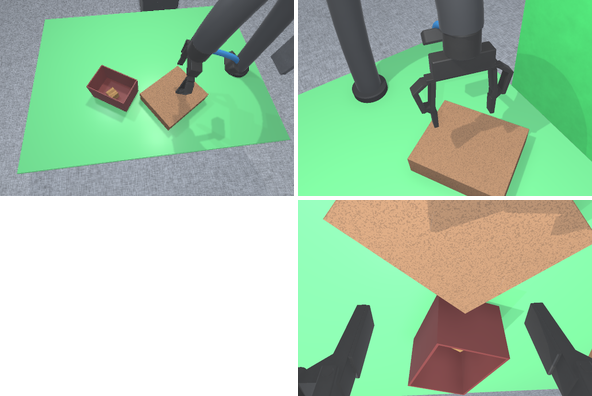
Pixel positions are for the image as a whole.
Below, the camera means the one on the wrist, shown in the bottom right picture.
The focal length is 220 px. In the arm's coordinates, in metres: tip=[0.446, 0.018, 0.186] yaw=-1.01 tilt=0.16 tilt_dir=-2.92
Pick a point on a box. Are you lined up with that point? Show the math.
Box: pixel (461, 217)
Spot straight below the gripper: (449, 230)
Offset right in the picture ≈ 0.011 m
Offset up in the picture ≈ 0.013 m
Picture right, in the arm's axes = (cos(yaw), sin(yaw)) = (cos(-1.01), sin(-1.01)) = (0.532, -0.847)
Picture up, in the arm's axes = (-sin(yaw), cos(yaw)) = (0.847, 0.532)
Move = offset right * picture right + offset up * picture up = 0.011 * (0.532, -0.847) + 0.013 * (0.847, 0.532) = (0.017, -0.002) m
Target = tip + move = (0.446, 0.018) + (0.017, -0.002) = (0.463, 0.016) m
Length of the move = sqrt(0.017^2 + (-0.002)^2) = 0.017 m
Lined up (within 0.02 m)? 0.017 < 0.02, so yes
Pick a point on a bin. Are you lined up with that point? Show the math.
Bin: pixel (459, 335)
Spot straight below the gripper: (449, 230)
Offset right in the picture ≈ 0.019 m
Offset up in the picture ≈ -0.149 m
Picture right, in the arm's axes = (cos(yaw), sin(yaw)) = (cos(-1.01), sin(-1.01)) = (0.532, -0.847)
Picture up, in the arm's axes = (-sin(yaw), cos(yaw)) = (0.847, 0.532)
Move = offset right * picture right + offset up * picture up = 0.019 * (0.532, -0.847) + (-0.149) * (0.847, 0.532) = (-0.116, -0.095) m
Target = tip + move = (0.446, 0.018) + (-0.116, -0.095) = (0.330, -0.077) m
Length of the move = sqrt((-0.116)^2 + (-0.095)^2) = 0.150 m
Lined up (within 0.02 m)? 0.150 >= 0.02, so no
